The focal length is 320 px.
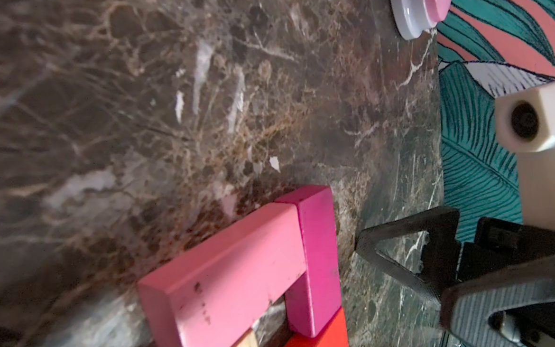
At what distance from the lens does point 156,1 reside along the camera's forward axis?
100 mm

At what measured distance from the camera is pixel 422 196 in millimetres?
354

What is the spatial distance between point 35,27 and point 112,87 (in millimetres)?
18

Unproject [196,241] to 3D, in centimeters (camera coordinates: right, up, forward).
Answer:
(-2.6, -2.2, 11.0)

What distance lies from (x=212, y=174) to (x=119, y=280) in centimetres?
4.1

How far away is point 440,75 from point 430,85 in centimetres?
13.2

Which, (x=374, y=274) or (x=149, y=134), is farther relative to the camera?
(x=374, y=274)

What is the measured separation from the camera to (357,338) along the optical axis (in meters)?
0.213

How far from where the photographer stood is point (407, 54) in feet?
0.963

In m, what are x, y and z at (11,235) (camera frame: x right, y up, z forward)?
(-0.055, -0.013, 0.073)

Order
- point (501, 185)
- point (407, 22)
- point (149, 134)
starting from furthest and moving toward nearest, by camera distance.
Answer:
point (501, 185), point (407, 22), point (149, 134)

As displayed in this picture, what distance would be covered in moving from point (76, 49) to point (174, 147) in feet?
0.106

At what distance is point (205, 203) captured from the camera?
113 millimetres

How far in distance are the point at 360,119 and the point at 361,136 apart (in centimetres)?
1.1

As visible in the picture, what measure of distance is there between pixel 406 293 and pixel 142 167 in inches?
11.62

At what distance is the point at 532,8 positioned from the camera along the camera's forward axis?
390 mm

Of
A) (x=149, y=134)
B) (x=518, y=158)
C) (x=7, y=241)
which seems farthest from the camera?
(x=518, y=158)

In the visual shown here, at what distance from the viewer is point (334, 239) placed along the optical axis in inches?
6.09

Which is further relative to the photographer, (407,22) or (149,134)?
(407,22)

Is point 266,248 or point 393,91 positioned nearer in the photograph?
point 266,248

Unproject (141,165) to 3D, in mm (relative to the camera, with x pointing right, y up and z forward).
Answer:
(-38, 2, 95)

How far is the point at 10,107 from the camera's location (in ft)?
0.243

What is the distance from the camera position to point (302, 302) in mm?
139
